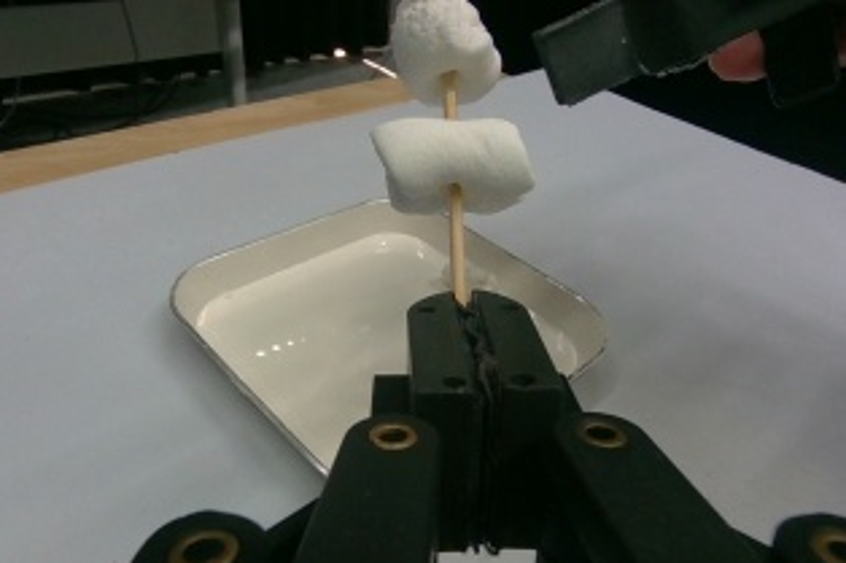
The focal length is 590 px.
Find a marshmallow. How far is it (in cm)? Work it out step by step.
Pixel: (440, 36)
Endpoints: (394, 52), (497, 52)
Apparent size = 497 - 394 = 103 px
Actual size ≈ 2.8 cm
Depth = focal length · actual size / apparent size = 590 · 2.8 / 103 = 16.0 cm
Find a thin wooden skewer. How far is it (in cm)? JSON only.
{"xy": [451, 74], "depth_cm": 15.7}
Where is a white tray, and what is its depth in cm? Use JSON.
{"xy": [295, 303], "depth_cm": 27.6}
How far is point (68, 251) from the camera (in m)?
0.29
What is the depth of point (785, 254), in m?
0.36
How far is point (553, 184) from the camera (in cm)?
39.9
